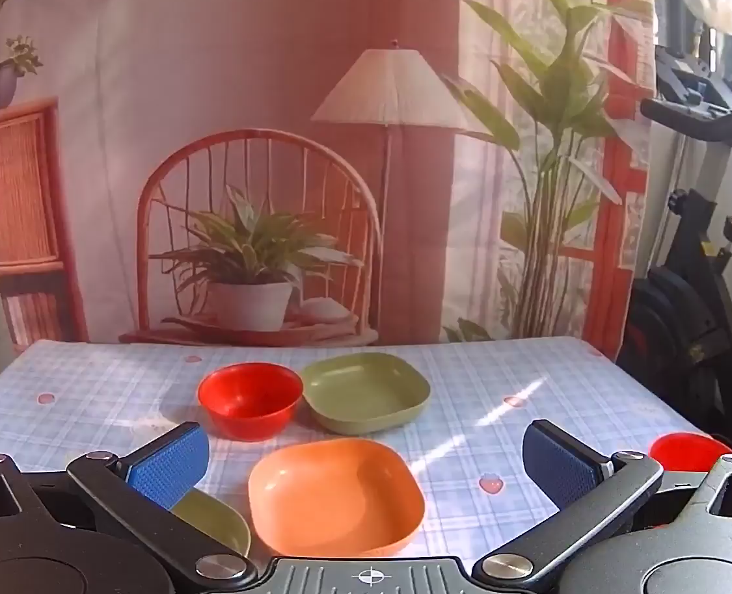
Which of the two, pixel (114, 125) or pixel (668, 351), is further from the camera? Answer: Pixel (668, 351).
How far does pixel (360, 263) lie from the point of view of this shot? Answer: 823 millimetres.
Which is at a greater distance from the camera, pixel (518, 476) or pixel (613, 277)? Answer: Pixel (613, 277).
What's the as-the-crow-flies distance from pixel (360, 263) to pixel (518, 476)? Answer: 466 millimetres.
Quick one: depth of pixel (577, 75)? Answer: 722 millimetres.
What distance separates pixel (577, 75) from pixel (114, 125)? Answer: 786 millimetres.
